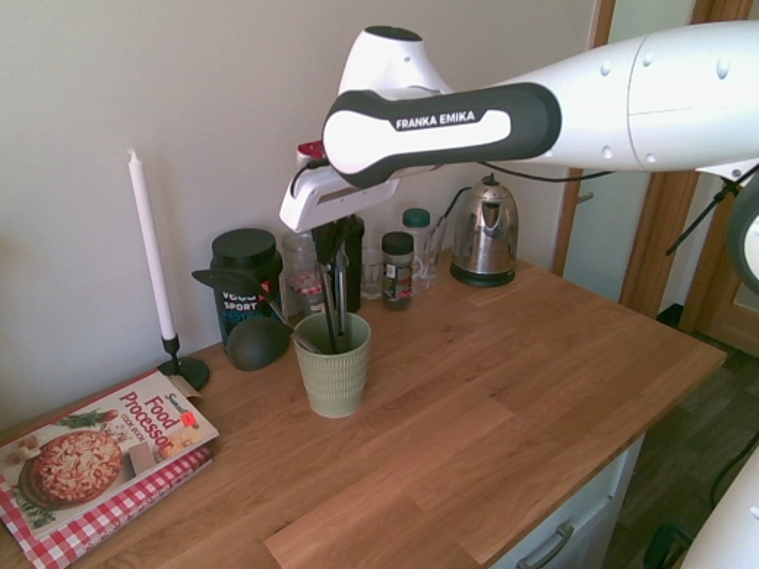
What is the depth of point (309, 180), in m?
0.72
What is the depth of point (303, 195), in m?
0.72
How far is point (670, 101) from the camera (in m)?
0.42
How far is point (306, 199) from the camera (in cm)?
72.7
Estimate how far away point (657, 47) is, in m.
0.43
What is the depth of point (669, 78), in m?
0.42
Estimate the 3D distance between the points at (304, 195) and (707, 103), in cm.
44.1
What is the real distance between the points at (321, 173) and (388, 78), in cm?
14.6
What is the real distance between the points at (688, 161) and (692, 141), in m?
0.02
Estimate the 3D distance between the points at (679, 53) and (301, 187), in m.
0.43
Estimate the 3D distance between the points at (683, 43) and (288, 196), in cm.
45.7
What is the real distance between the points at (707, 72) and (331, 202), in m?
0.46
